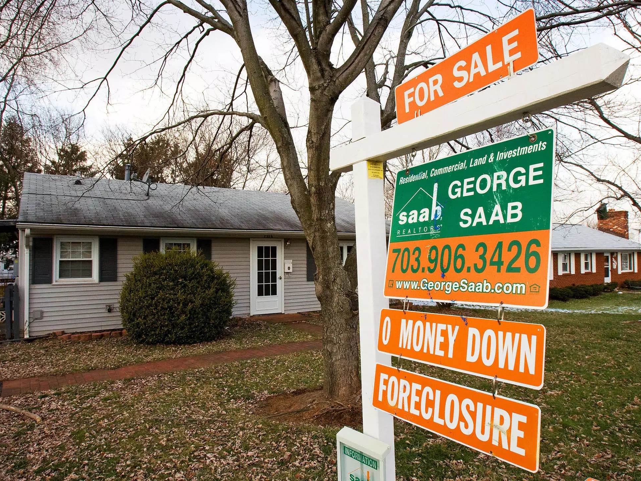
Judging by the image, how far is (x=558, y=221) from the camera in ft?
54.3

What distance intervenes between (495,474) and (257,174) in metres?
8.38

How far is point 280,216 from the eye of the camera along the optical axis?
1338 centimetres

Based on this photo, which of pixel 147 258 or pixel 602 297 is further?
pixel 602 297

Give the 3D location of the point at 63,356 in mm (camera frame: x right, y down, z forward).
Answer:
(-4914, 2208, 7738)

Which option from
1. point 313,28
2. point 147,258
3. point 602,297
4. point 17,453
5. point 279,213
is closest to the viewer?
point 17,453

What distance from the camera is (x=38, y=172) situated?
22973 millimetres

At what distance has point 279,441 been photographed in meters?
3.82

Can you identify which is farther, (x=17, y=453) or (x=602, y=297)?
(x=602, y=297)

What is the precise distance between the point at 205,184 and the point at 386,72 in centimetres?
1206

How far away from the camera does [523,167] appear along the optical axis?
1.59 meters

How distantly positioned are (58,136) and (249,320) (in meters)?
6.33

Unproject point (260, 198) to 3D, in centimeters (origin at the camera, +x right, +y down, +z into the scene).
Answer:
(-223, -154, 1495)

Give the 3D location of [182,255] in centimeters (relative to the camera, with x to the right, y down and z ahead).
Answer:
(-304, 33, 894)

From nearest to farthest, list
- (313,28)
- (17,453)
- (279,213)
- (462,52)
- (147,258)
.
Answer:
1. (462,52)
2. (17,453)
3. (313,28)
4. (147,258)
5. (279,213)

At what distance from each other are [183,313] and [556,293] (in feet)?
59.9

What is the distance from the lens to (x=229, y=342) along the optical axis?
8.82m

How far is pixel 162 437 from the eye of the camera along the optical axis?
13.1 feet

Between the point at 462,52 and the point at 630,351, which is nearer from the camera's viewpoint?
the point at 462,52

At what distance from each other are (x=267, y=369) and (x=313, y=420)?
2370mm

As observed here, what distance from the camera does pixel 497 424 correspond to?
5.22 feet

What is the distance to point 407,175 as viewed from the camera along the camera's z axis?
6.89ft

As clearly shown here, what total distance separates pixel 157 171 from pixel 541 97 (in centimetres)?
2331
